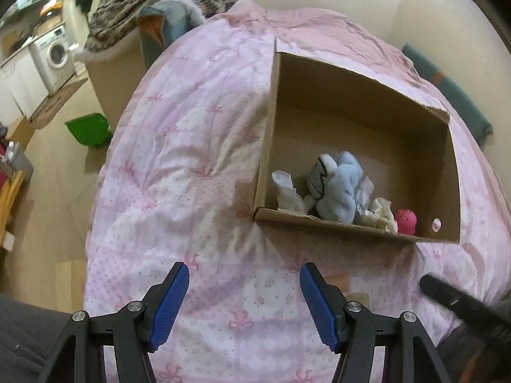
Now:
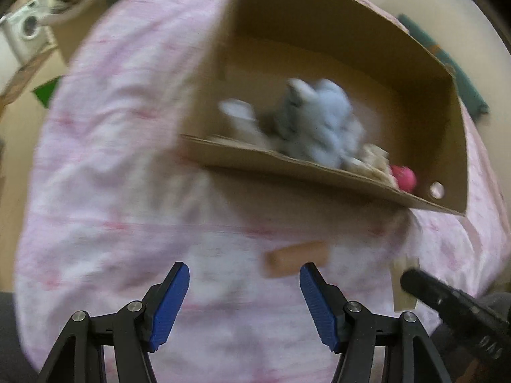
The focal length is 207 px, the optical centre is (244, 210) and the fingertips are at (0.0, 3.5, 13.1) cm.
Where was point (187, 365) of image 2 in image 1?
[241, 368]
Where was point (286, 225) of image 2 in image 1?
[317, 262]
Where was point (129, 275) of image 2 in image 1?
[199, 301]
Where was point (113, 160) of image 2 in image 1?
[182, 211]
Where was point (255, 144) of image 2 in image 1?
[298, 209]
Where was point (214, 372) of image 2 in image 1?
[262, 373]
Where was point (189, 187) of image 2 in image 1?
[246, 235]
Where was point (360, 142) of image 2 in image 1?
[372, 195]
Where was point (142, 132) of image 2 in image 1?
[202, 189]
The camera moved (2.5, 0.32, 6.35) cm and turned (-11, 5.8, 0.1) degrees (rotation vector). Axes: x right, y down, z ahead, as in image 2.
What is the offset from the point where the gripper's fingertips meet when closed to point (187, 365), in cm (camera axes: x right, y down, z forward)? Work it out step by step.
In image 1: (241, 368)
Lens distortion: large, but it mostly cancels out here
With the camera's turn undone = (241, 368) rotated by (11, -5.8, -0.1) degrees = (222, 313)
Parallax in y = 313 − 365 = -52 px
Pixels from centre = 313 − 210 = 103 px
Depth = (focal length × move down − pixels from centre × move ahead) / parallax = (207 × 0.32 − 103 × 6.35) / (-52) = (66.24 − 654.05) / (-52) = -587.81 / (-52) = 11.3 cm
Right of the camera ≈ -4.1 cm
Down from the camera ≈ 11.1 cm
From the fingertips = (right, down, depth) − fingertips = (-4.1, 11.1, 11.3) − (0.0, 3.5, 13.1) = (-4.1, 7.6, -1.8) cm
Between the fingers? no
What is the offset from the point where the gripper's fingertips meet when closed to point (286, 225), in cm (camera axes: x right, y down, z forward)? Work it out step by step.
In image 1: (317, 262)
Lens distortion: small
With the camera's turn undone = (317, 262) rotated by (11, -5.8, -0.1) degrees = (292, 220)
Parallax in x = 292 − 286 = 6 px, too small to triangulate
Depth ≈ 17.8 cm
Right of the camera = (x − centre x) × depth / focal length = (286 − 244) × 17.8 / 207 = 3.6 cm
Down from the camera = (y − centre y) × depth / focal length = (225 − 210) × 17.8 / 207 = 1.3 cm
From the fingertips = (right, down, depth) − fingertips = (3.6, 1.3, 17.8) − (0.0, 3.5, 13.1) = (3.6, -2.2, 4.7) cm
Between the fingers? no
